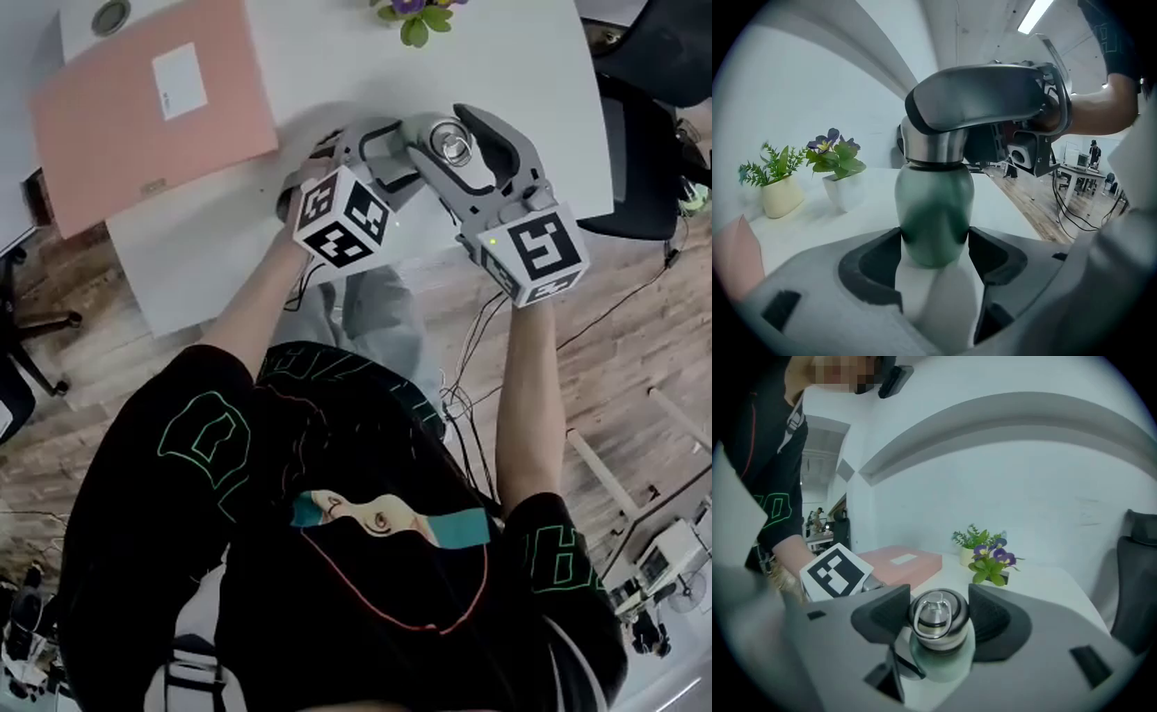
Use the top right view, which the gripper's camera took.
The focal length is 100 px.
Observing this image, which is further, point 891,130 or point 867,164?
point 891,130

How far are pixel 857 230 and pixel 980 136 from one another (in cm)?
21.5

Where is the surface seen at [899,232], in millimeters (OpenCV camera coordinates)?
(-29, 47, 80)

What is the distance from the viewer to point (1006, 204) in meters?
0.197

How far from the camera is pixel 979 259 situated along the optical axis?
0.066 metres

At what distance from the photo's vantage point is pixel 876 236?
6.2cm

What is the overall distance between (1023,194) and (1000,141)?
2.428 metres

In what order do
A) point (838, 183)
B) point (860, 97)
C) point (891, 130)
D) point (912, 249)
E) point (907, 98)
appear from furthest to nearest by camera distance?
1. point (891, 130)
2. point (860, 97)
3. point (838, 183)
4. point (912, 249)
5. point (907, 98)

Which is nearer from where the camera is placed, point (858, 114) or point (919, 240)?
point (919, 240)

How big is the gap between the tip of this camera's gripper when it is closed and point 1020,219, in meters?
0.156

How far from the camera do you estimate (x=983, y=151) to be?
0.129 meters

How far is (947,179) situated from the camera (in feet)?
0.198

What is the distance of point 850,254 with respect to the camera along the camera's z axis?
40mm

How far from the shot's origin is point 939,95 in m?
0.034

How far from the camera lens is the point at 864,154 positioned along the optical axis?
52.0cm

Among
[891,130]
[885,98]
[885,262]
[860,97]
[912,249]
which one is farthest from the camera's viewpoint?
[891,130]

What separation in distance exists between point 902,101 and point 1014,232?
1167 millimetres

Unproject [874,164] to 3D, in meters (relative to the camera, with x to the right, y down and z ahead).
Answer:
(-0.372, -0.079, 0.617)

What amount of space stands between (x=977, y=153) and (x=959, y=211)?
0.306 feet

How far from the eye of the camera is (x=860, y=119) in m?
0.446

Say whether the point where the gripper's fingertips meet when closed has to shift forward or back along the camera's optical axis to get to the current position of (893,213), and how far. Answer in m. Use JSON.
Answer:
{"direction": "forward", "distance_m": 0.065}

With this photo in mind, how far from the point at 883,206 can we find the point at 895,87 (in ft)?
3.211

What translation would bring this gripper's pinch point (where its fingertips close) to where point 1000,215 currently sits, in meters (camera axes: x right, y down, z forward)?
(0.116, 0.017, 0.056)

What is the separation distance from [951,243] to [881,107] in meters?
0.828

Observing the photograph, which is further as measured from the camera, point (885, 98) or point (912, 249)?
point (885, 98)

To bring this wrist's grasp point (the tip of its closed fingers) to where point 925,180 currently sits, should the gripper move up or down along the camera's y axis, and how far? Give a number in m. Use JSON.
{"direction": "up", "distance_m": 0.051}

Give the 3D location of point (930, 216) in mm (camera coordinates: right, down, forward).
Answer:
(-2, 25, 63)
